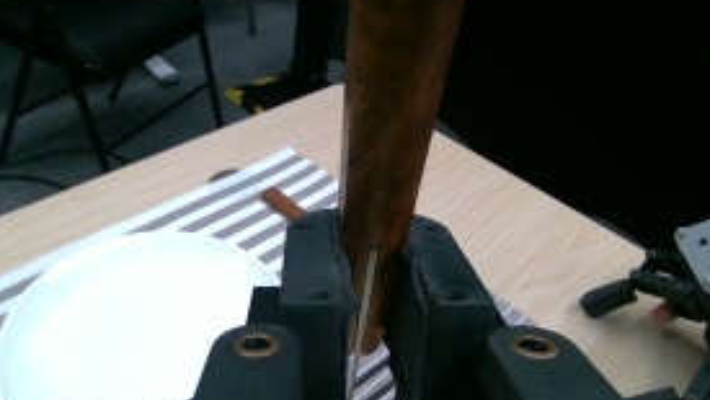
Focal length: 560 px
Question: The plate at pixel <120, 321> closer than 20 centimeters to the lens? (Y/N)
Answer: N

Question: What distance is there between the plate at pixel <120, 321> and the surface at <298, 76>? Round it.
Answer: 142 centimeters

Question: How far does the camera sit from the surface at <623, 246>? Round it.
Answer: 55 centimeters

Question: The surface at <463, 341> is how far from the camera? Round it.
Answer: 8 centimeters

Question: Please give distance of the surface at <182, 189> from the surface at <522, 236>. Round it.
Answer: 32 centimeters

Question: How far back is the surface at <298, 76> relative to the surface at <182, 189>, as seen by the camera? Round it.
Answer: 122 centimeters

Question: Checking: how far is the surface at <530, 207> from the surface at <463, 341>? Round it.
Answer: 52 centimeters

